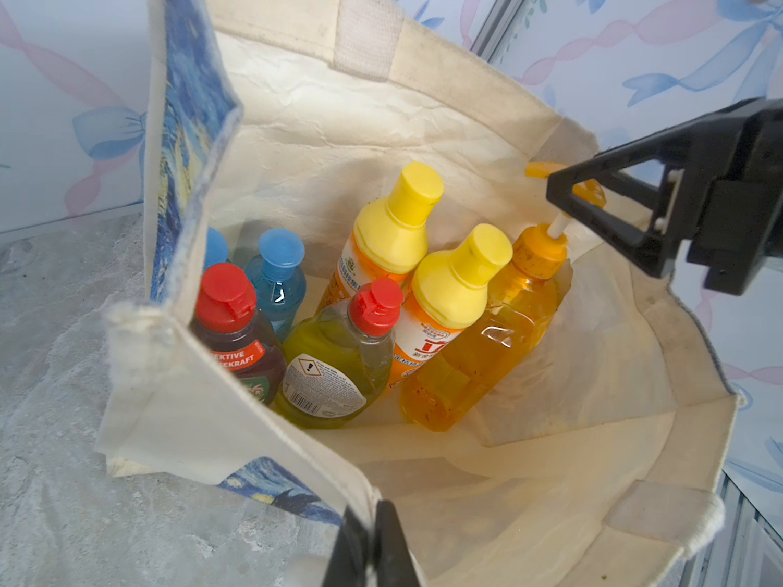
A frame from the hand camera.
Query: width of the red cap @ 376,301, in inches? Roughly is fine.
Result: Just about 1 in.
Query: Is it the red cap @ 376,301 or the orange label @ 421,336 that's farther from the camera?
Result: The orange label, I'd say.
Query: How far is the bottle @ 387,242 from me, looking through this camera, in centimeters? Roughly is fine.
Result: Approximately 23 cm.
